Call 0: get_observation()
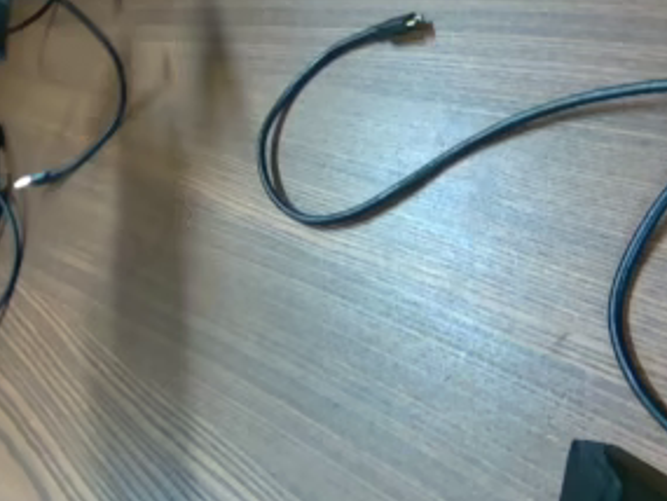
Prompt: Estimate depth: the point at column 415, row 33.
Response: About 447 mm

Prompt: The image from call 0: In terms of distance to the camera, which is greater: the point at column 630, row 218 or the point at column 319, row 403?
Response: The point at column 319, row 403

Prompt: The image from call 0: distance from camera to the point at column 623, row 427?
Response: About 328 mm

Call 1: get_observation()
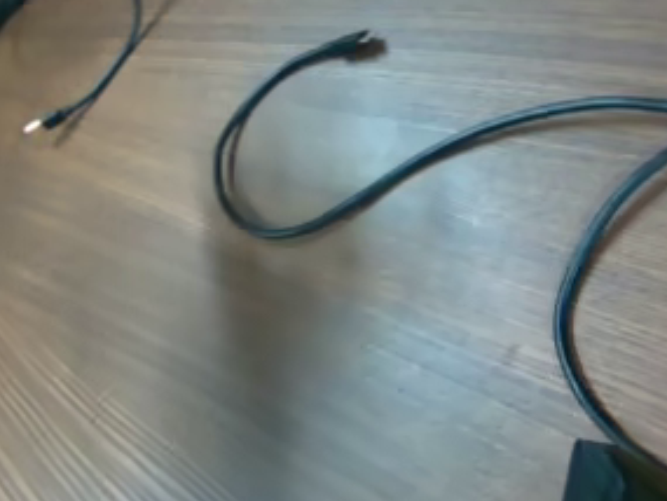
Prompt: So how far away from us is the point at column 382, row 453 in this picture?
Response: About 375 mm

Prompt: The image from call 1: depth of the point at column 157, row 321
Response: About 479 mm

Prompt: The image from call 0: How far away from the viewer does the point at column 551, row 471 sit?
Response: About 339 mm

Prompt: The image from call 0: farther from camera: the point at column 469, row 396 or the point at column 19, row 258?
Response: The point at column 19, row 258

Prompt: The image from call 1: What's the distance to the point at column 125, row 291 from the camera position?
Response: About 504 mm

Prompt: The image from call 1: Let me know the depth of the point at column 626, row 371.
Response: About 331 mm

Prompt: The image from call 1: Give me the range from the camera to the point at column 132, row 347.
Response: About 484 mm

